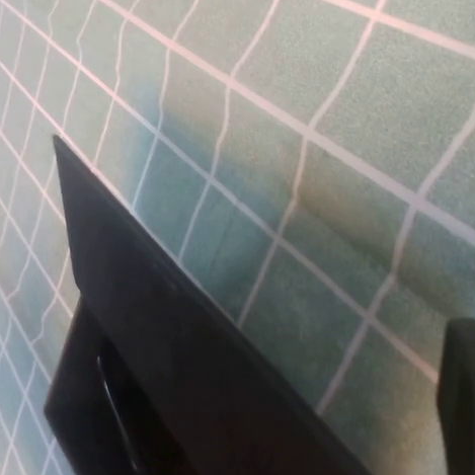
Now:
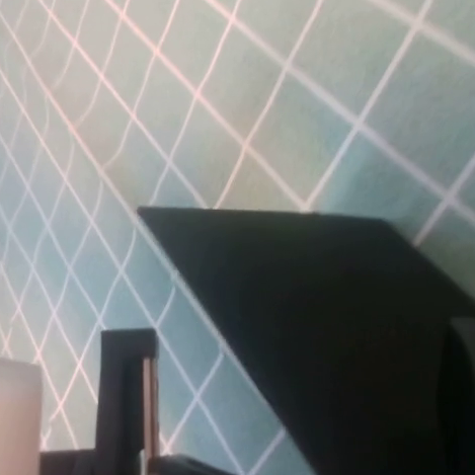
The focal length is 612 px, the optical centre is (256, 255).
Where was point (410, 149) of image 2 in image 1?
[159, 225]
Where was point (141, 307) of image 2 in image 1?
[15, 376]
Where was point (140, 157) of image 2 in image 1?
[13, 248]
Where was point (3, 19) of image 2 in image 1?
out of view
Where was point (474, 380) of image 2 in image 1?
on the gripper
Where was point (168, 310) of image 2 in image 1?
[33, 376]
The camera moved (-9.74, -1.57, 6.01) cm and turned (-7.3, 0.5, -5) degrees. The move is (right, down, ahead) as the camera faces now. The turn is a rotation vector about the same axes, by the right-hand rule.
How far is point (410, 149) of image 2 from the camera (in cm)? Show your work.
Match in image 1: (159, 225)
Lens distortion: small
Without the rotation = (159, 225) rotated by (7.3, -0.5, 5) degrees = (158, 137)
Parallax in x = 158 - 410 = -252 px
Pixels from centre = 158 - 256 = -98 px
Depth = (focal length * move right - pixels from centre * move ahead) / parallax = (612 * (-9.74) - (-98) * 6.01) / (-252) = (-5960.88 - (-588.98)) / (-252) = -5371.9 / (-252) = 21.3 cm
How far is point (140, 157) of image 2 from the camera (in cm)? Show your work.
Match in image 1: (13, 248)
Lens distortion: small
Without the rotation = (13, 248) rotated by (7.3, -0.5, 5) degrees = (9, 148)
Parallax in x = 9 - 140 = -131 px
Pixels from centre = 9 - 256 = -247 px
Depth = (focal length * move right - pixels from centre * move ahead) / parallax = (612 * (-9.74) - (-247) * 6.01) / (-131) = (-5960.88 - (-1484.47)) / (-131) = -4476.41 / (-131) = 34.2 cm
